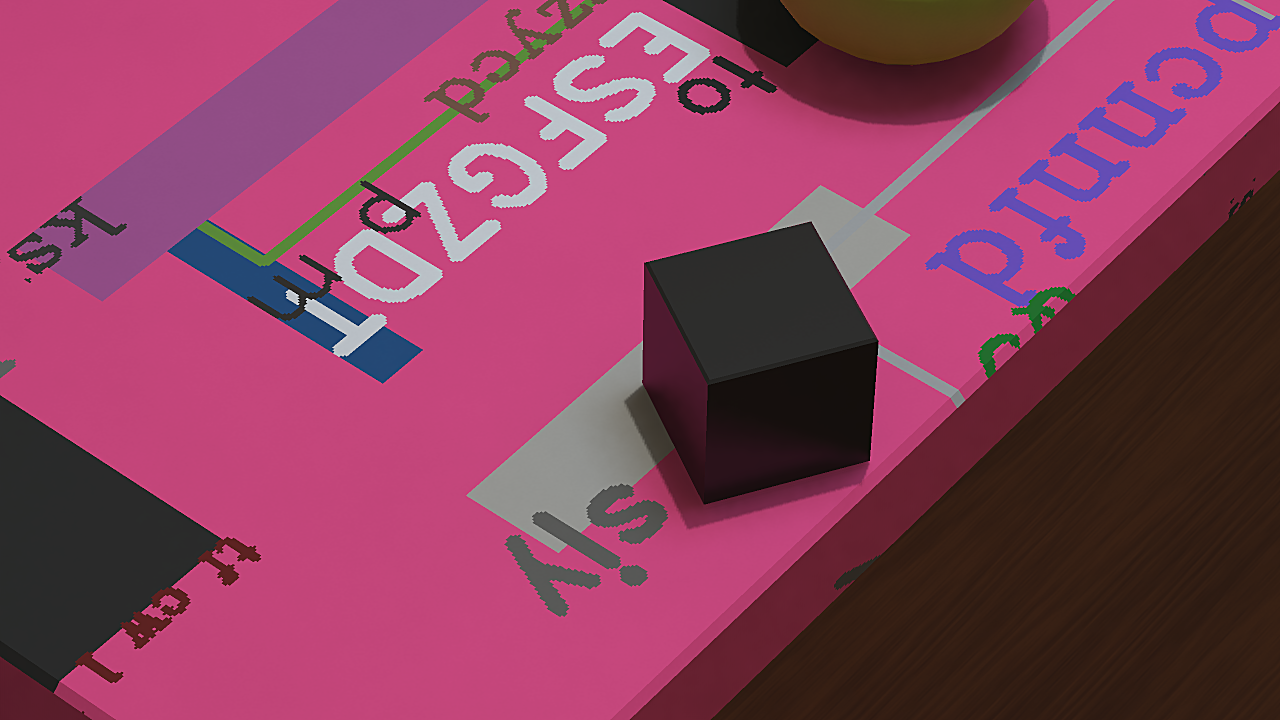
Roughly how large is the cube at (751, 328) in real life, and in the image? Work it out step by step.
True size ≈ 5.3 cm
Edges: (729, 242), (791, 481)
Size in the image = √((791 - 729)² + (481 - 242)²) = 247 px
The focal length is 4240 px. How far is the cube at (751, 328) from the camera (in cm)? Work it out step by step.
Distance from the camera = focal length × true size / size in the image = 4240 × 5.3 / 247 = 91.0 cm
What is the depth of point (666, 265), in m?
0.896
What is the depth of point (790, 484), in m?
0.904
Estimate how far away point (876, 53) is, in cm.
97.5
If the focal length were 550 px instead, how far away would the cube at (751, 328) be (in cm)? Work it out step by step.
Distance from the camera = focal length × true size / size in the image = 550 × 5.3 / 247 = 11.8 cm
